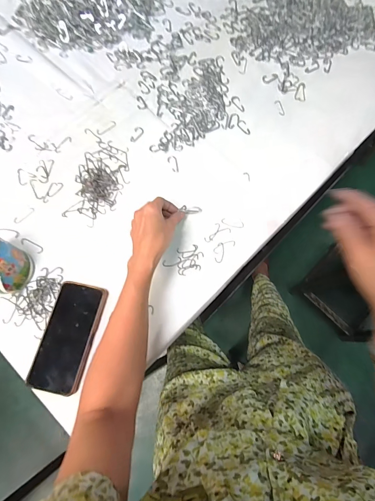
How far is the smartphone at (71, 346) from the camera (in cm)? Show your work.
Edge pixels: (84, 284), (49, 392)
Real size parallel to the image plane ≈ 18.6 cm
Size in the image = √((84 - 49)² + (392 - 284)²) = 114 px
Focal length ≈ 280 px
Distance = focal length × real size / size in the image = 280 × 18.6 / 114 = 45.7 cm
